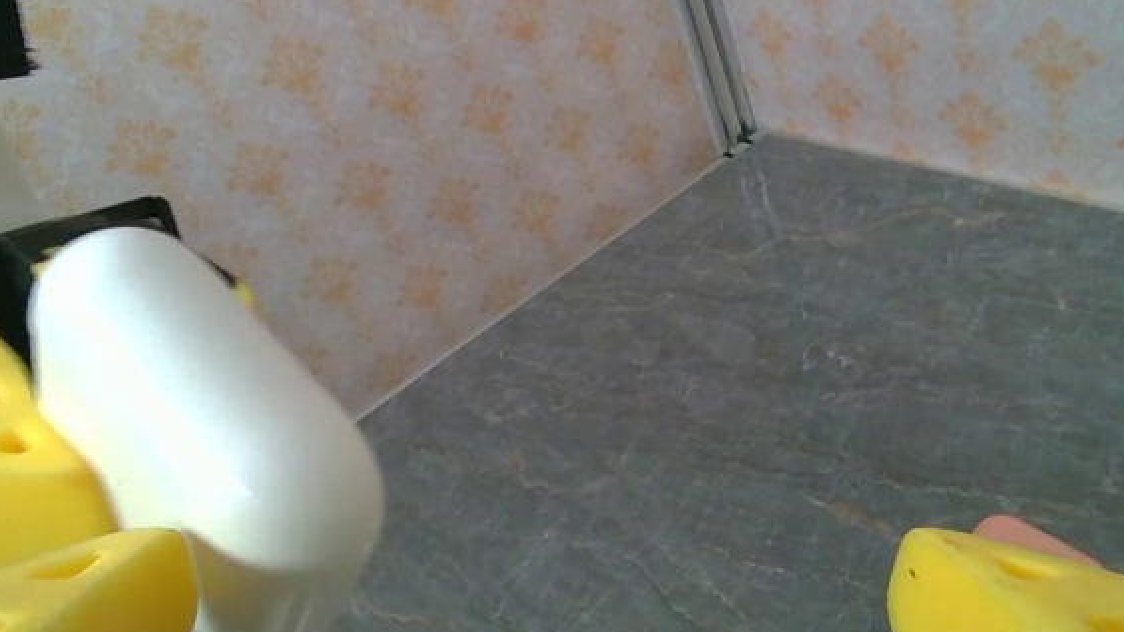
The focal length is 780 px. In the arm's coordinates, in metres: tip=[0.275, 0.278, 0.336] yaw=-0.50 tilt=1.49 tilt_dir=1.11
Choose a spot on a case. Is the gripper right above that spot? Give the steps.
Case: pixel (194, 419)
Spot straight below the gripper: below the picture
Error right in the picture ≈ -0.033 m
Error up in the picture ≈ 0.008 m
Picture right, in the arm's axes = (cos(yaw), sin(yaw)) = (cos(-0.50), sin(-0.50)) = (0.878, -0.479)
Picture up, in the arm's axes = (-sin(yaw), cos(yaw)) = (0.479, 0.878)
Move = error right × picture right + error up × picture up = -0.033 × (0.878, -0.479) + 0.008 × (0.479, 0.878) = (-0.025, 0.023) m
Goal = tip + move = (0.275, 0.278) + (-0.025, 0.023) = (0.250, 0.301) m
Length of the move = √((-0.025)² + 0.023²) = 0.034 m
Lined up (within 0.02 m)? 0.034 ≥ 0.02, so no
